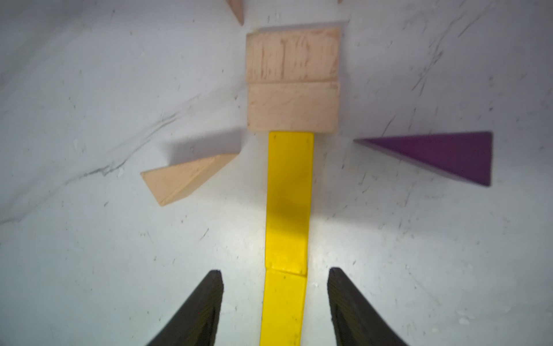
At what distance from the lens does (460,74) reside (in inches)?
4.63

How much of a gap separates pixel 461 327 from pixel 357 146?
0.434 feet

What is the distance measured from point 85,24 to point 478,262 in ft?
1.141

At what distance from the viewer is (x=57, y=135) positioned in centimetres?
18.8

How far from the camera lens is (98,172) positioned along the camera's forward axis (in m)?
0.182

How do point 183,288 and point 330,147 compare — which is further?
point 183,288

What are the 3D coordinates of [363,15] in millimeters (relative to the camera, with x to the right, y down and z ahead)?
(59, -93, 125)

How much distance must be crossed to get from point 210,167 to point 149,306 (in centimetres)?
15.2

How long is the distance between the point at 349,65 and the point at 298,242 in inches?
4.59

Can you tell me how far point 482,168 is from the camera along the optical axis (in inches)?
3.79

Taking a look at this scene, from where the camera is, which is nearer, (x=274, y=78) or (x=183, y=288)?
(x=274, y=78)

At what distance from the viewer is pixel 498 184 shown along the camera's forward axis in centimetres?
11.9

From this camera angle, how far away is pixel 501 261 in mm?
122

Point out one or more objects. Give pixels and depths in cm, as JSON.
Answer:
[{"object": "glossy yellow stick", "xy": [289, 204], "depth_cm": 13.3}, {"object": "purple wedge", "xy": [442, 156], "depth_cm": 9.9}]

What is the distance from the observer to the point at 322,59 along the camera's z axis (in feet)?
0.392

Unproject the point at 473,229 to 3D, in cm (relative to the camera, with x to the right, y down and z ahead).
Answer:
(12.8, 3.6, 12.4)

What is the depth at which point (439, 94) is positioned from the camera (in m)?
0.121

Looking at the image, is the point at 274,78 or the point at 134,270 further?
the point at 134,270
